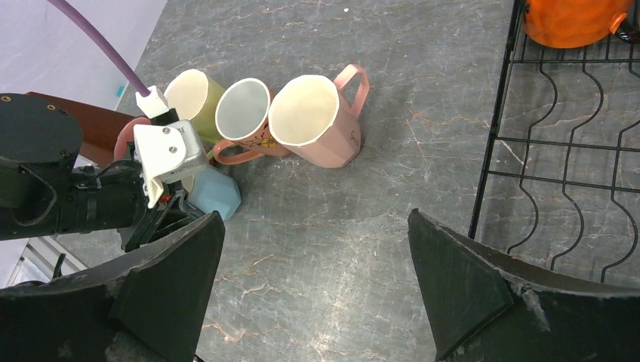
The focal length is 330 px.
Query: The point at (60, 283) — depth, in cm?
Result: I'd say 7.0 cm.
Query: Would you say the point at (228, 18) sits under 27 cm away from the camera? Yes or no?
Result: No.
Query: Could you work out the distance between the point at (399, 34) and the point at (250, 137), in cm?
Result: That's roughly 25.3 cm.
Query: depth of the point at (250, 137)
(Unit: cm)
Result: Somewhere near 38.0 cm.
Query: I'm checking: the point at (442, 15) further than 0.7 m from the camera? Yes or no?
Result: No.
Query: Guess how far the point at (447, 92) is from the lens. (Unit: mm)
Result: Maybe 397 mm.
